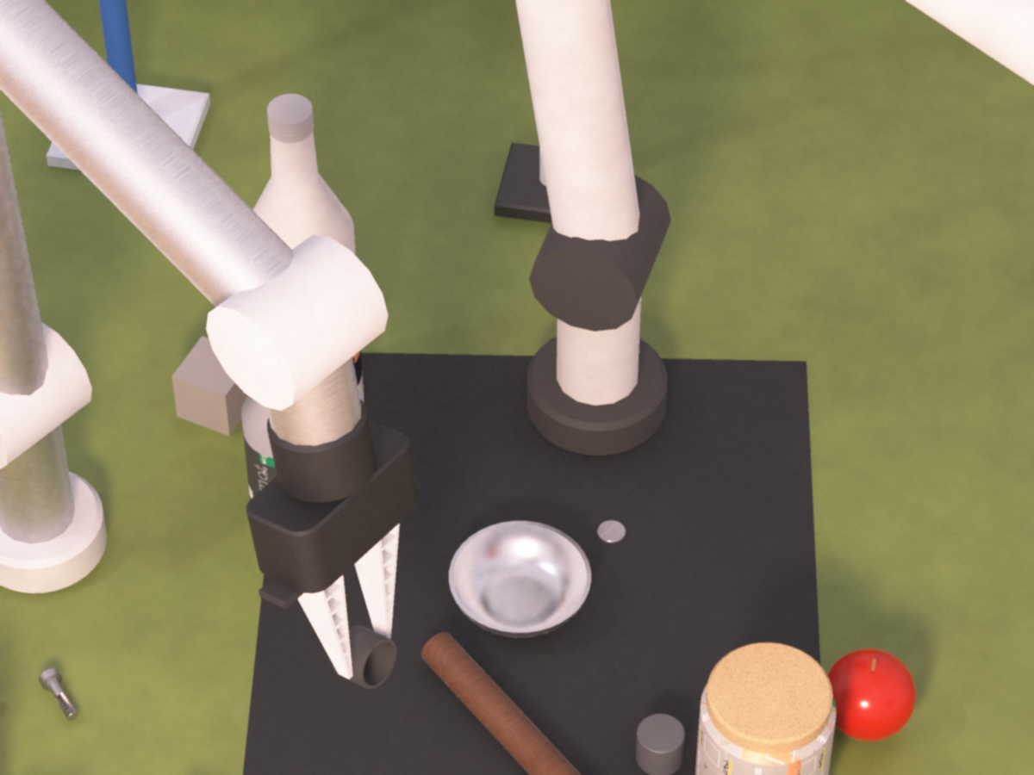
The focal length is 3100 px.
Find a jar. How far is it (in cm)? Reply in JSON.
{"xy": [766, 714], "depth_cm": 197.2}
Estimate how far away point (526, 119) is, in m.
2.49
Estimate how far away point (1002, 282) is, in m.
2.37
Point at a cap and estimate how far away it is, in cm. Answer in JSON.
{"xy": [370, 656], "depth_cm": 195.3}
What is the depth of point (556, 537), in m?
2.17
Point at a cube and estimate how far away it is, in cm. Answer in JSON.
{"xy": [207, 391], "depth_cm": 223.8}
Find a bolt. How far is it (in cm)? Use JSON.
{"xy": [53, 685], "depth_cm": 210.1}
